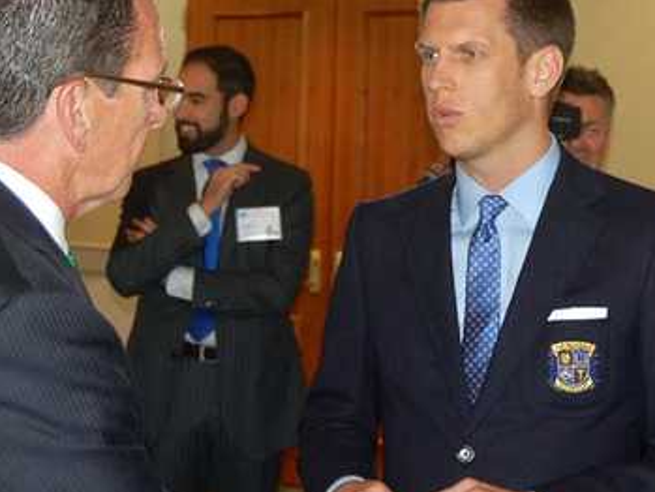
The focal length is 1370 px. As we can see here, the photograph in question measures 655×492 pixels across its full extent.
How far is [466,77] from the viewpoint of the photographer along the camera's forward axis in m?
2.18

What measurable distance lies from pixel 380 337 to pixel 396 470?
21 cm

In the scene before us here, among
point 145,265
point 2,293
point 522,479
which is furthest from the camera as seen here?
point 145,265

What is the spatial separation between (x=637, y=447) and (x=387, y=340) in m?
0.43

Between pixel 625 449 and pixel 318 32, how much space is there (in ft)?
15.2

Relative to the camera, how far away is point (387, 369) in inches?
86.3

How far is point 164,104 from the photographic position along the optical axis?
1586 mm

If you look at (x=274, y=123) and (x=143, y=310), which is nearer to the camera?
(x=143, y=310)

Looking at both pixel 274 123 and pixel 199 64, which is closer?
pixel 199 64

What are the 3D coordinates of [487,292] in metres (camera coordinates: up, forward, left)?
(-0.07, 2.16, -0.25)

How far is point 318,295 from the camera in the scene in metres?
6.54

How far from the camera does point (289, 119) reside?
259 inches

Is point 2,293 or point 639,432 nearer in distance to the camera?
point 2,293

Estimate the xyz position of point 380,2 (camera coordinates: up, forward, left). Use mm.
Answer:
(1127, 6300, -242)

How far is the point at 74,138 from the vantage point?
1475mm

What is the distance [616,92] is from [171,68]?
2.35m

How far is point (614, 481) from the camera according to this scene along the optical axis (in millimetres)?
1977

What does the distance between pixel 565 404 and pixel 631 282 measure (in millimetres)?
213

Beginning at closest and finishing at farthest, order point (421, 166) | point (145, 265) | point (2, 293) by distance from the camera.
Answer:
point (2, 293), point (145, 265), point (421, 166)

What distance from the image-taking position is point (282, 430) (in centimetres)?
420

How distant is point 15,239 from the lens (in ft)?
4.54

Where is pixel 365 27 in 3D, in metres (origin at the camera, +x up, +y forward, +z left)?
(1.02, 6.36, -0.17)

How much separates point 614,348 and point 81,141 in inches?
37.0
